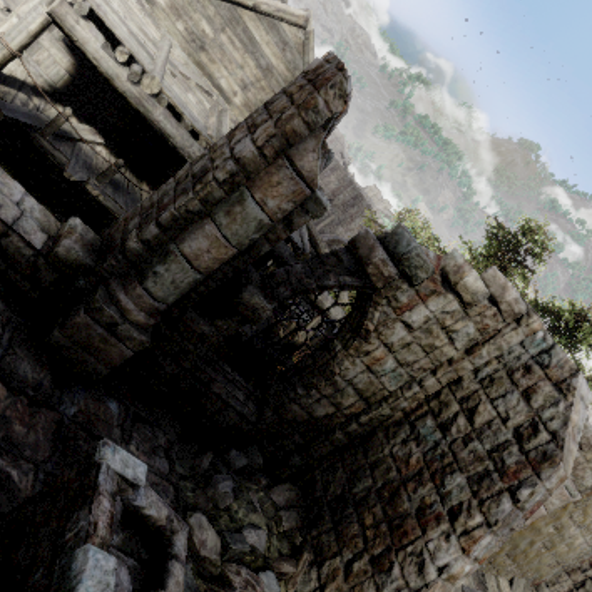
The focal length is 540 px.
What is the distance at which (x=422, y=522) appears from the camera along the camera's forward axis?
8270 millimetres

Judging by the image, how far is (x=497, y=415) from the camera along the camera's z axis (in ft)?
28.8

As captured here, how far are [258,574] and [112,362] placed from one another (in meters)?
3.84

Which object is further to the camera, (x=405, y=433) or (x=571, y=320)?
(x=571, y=320)

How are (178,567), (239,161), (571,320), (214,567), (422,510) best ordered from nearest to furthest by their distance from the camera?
(178,567), (239,161), (214,567), (422,510), (571,320)

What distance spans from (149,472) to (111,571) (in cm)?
463

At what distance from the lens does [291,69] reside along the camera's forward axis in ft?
48.5

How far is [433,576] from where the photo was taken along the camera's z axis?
763 centimetres

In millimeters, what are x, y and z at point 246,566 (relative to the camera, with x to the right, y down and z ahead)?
(-766, 4166, 8014)

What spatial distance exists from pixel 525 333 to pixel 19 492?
8088 millimetres

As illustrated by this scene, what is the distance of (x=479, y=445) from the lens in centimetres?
862

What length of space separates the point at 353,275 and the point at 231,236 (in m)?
2.46

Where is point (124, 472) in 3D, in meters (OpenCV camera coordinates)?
(-1.33, 1.37, 4.02)

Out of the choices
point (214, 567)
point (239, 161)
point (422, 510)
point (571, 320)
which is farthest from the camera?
point (571, 320)

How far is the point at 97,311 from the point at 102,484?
12.1 feet

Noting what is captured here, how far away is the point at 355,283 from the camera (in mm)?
8447

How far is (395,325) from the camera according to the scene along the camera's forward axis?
9.09 metres

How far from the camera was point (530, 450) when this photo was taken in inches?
318

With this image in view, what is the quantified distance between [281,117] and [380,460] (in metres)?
6.05

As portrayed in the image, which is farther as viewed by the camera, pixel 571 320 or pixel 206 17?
pixel 571 320

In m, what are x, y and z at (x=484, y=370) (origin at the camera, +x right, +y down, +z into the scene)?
(3.28, 1.33, 9.53)

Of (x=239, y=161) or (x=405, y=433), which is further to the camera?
(x=405, y=433)

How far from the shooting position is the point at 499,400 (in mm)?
8961
